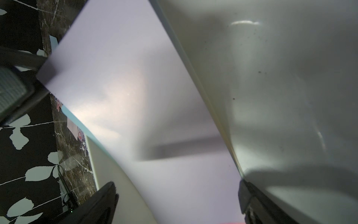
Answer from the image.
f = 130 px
If I wanted my jaws lined up with the lilac sheet uppermost at pixel (126, 87), how far would I slide sideways?
left: 3.6 cm

how far do I still have to push forward to be even with the lilac sheet uppermost at pixel (126, 87)
2.2 cm

In the picture from the camera on the wrist, what's the up/down difference between the lilac sheet uppermost at pixel (126, 87) and the gripper's direction line?
up: 6.5 cm

